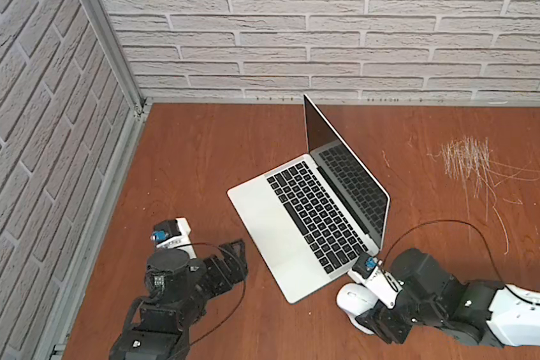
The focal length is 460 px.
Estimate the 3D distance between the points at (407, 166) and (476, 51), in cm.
34.1
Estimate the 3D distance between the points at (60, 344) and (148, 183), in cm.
36.1
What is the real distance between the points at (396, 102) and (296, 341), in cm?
67.9
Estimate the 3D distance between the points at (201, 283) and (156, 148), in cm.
52.8
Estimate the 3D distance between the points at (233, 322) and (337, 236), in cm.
26.5
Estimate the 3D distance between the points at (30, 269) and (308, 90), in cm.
73.2
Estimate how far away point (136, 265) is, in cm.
94.4
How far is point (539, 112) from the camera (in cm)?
122.7
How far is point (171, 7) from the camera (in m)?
1.051
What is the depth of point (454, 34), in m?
1.109
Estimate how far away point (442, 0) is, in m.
1.036
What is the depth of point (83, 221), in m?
1.027
